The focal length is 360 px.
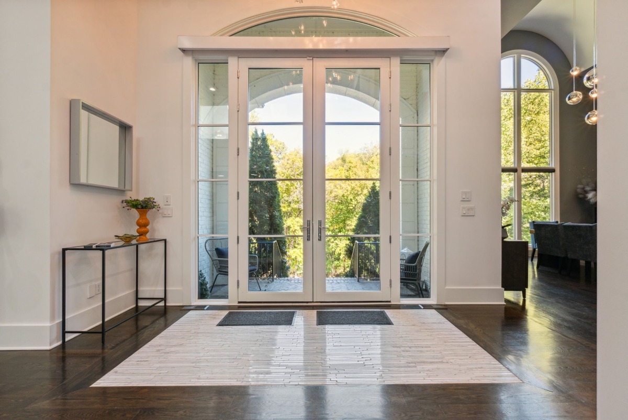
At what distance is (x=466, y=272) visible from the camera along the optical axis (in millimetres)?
3924

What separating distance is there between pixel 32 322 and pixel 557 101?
11133mm

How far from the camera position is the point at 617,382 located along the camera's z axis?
3.94ft

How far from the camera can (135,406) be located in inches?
73.7

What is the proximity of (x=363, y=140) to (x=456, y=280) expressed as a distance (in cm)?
185

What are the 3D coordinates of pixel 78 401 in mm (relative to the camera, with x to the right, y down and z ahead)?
(-1263, 1026, 1906)

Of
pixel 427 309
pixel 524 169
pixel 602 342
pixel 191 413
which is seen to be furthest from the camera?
pixel 524 169

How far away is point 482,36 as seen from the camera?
3939mm

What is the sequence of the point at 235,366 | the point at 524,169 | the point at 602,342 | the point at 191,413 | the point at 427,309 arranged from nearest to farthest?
the point at 602,342, the point at 191,413, the point at 235,366, the point at 427,309, the point at 524,169

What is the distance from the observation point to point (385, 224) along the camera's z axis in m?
3.95

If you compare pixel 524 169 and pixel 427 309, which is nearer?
pixel 427 309

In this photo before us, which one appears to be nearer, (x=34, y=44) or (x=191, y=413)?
(x=191, y=413)

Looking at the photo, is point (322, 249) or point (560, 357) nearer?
point (560, 357)

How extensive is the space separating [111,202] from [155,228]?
1.83ft

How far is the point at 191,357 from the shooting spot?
8.21 ft

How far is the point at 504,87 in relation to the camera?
9.24 meters

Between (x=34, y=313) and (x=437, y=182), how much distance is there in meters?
3.82

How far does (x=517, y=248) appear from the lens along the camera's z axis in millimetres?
4055

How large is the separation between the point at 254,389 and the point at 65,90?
8.79 feet

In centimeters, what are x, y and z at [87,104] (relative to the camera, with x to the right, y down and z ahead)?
(-189, -88, 296)

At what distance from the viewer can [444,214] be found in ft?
12.8

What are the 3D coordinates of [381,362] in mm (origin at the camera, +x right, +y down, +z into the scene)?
(456, 1024, 2393)

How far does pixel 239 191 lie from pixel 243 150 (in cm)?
45
